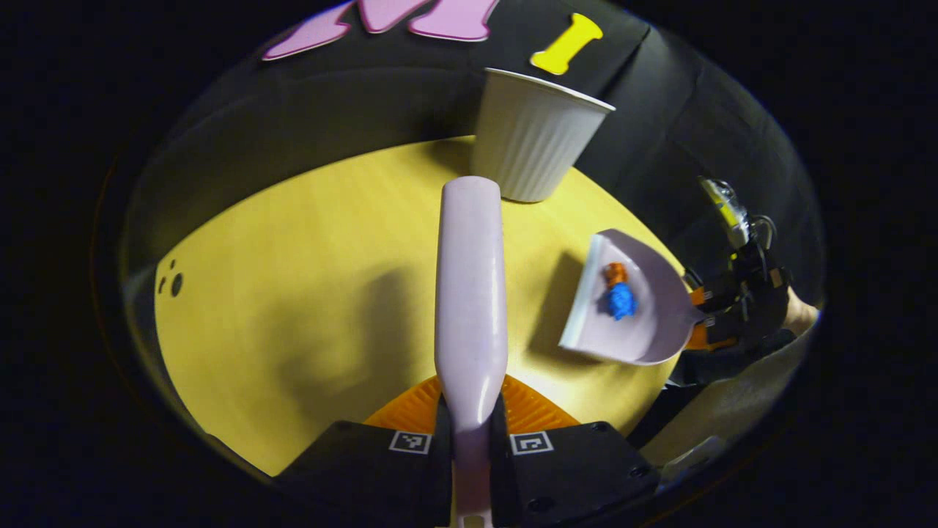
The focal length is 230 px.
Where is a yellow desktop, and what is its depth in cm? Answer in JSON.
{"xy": [307, 293], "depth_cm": 22.8}
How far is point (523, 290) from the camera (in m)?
0.278
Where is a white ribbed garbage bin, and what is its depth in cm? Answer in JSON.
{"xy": [533, 140], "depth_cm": 25.0}
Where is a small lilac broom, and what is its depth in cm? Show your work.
Position in the image: (471, 287)
Endpoints: (434, 352), (508, 352)
Apparent size = 508 − 434 = 74 px
True size ≈ 3.5 cm
Depth = focal length × true size / apparent size = 230 × 3.5 / 74 = 10.9 cm
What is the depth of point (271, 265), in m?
0.239
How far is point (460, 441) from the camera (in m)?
0.083
